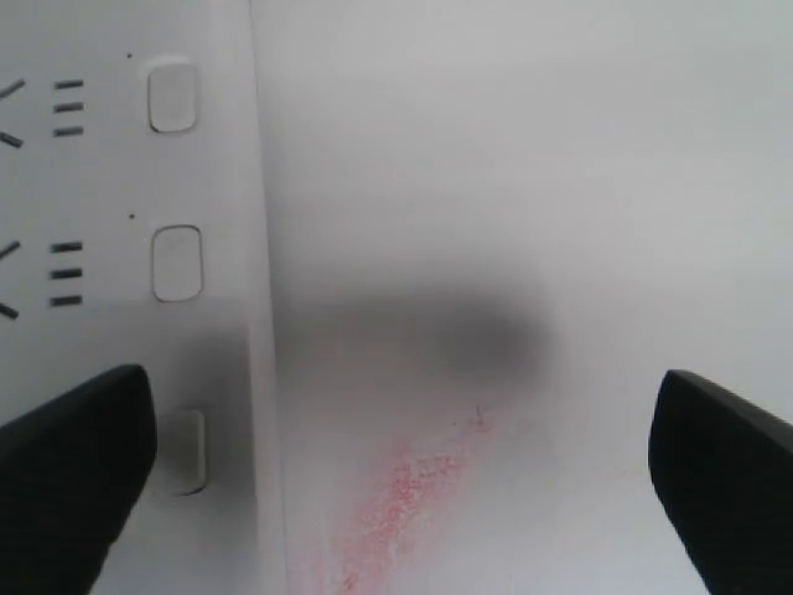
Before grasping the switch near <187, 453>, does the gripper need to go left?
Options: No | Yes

Yes

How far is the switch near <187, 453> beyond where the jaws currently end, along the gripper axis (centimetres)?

1.0 centimetres

